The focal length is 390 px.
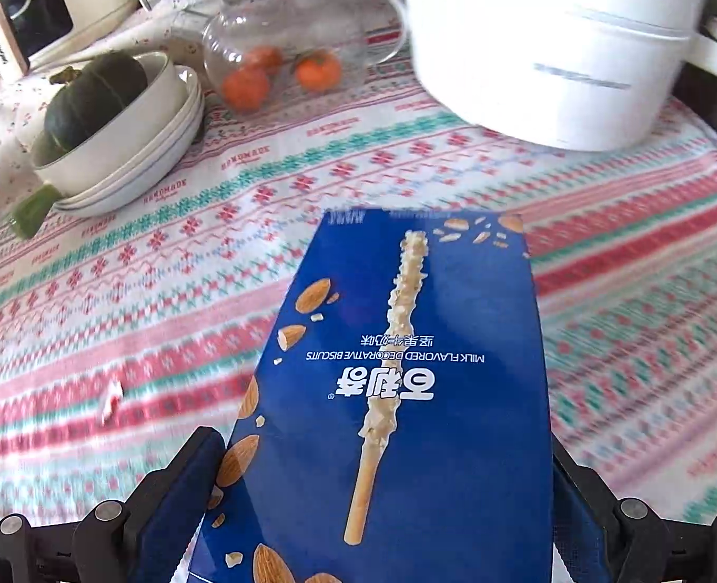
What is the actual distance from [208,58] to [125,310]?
0.206 m

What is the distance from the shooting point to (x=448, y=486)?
2.64 inches

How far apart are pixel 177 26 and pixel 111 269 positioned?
22.1 cm

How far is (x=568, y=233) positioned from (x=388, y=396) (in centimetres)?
19.0

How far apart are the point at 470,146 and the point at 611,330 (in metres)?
0.157

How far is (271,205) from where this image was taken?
10.01 inches

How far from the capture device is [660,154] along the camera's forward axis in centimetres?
23.9

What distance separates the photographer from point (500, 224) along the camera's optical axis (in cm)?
13.2

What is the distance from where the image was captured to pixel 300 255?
0.760 ft

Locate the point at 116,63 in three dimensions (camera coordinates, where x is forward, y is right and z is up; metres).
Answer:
(0.236, -0.198, 0.189)

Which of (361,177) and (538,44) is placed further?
(361,177)

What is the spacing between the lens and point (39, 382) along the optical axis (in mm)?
214

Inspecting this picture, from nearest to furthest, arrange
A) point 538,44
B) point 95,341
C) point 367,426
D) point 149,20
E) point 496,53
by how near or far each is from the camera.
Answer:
point 367,426, point 538,44, point 496,53, point 95,341, point 149,20

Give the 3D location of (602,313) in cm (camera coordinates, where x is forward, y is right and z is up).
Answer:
(19.0, 13.6, -1.0)

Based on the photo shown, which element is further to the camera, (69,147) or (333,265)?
(69,147)

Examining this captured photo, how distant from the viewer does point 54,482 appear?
177 millimetres

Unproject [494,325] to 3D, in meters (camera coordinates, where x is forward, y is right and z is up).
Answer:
(0.096, 0.035, -0.008)

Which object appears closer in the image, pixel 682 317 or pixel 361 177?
pixel 682 317

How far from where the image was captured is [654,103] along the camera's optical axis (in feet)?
0.648

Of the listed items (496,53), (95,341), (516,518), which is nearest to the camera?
(516,518)

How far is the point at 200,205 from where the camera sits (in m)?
0.269

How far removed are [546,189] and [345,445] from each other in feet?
0.739

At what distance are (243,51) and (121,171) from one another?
0.426ft
